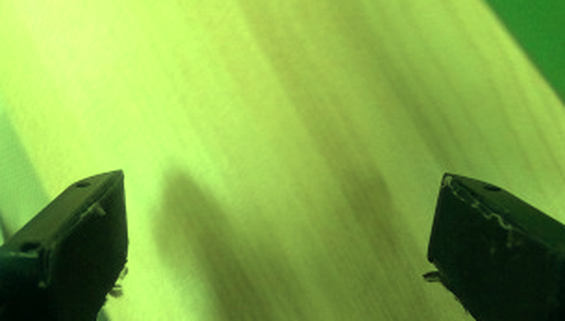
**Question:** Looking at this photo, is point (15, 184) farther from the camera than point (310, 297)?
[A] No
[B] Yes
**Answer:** [B]

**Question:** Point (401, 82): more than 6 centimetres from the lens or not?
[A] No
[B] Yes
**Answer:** [B]

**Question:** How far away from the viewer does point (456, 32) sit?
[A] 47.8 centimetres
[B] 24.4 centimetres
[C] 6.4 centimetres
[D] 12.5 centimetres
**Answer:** [D]

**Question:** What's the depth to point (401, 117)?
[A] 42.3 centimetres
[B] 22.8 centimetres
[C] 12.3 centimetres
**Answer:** [C]

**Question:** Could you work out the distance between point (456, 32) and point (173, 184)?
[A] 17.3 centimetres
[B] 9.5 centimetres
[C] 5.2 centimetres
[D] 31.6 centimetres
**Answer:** [B]

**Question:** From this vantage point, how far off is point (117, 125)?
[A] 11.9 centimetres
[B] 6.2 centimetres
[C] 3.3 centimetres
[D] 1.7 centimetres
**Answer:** [A]

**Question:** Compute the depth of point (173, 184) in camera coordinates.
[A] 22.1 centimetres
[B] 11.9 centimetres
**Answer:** [B]

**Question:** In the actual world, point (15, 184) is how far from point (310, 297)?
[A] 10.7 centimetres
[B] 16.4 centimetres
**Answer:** [B]

